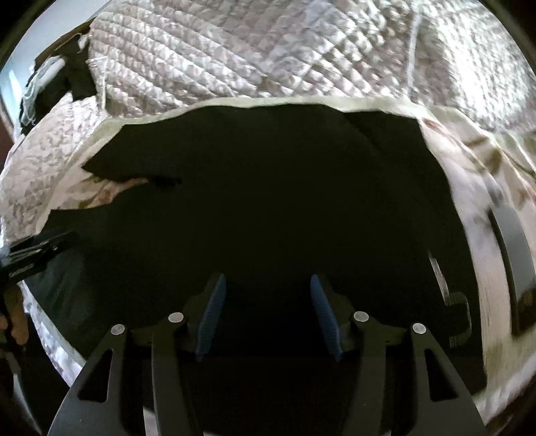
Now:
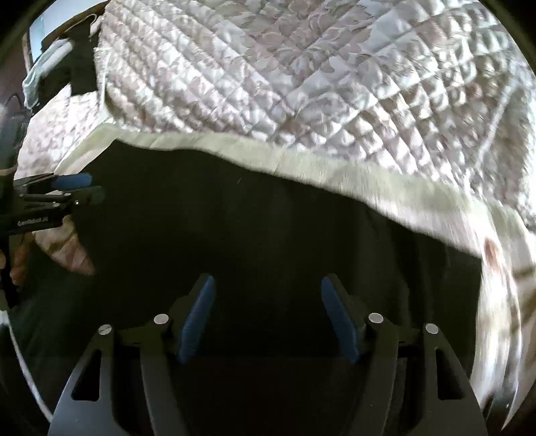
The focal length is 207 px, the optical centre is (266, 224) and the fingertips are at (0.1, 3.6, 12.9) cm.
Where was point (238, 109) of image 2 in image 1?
[225, 81]
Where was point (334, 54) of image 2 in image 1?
[285, 33]
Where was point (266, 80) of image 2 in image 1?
[243, 58]
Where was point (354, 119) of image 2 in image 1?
[308, 71]
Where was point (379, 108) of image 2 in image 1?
[323, 60]
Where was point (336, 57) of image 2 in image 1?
[287, 34]
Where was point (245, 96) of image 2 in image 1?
[229, 71]
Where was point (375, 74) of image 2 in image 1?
[314, 39]
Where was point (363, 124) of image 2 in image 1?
[315, 73]
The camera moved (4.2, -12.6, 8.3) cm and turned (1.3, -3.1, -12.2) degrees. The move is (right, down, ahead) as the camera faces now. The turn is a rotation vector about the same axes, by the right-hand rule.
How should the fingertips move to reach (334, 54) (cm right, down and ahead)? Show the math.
In image 1: (285, 33)
Lens distortion: too large to triangulate
Depth ≈ 17.7 cm
Right of the camera ≈ 8.2 cm
Down from the camera ≈ -20.7 cm
Offset = (right, down, depth) - fingertips = (8.2, -20.7, 17.7) - (0.1, 3.6, 12.9) = (8.1, -24.3, 4.8) cm
Between the fingers? no
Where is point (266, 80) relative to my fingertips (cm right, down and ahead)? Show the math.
In image 1: (243, 58)
Lens distortion: too large to triangulate
Depth ≈ 24.1 cm
Right of the camera ≈ 0.0 cm
Down from the camera ≈ -20.4 cm
Offset = (right, down, depth) - fingertips = (0.0, -20.4, 24.1) - (0.1, 3.6, 12.9) = (-0.1, -24.0, 11.2) cm
Between the fingers? no
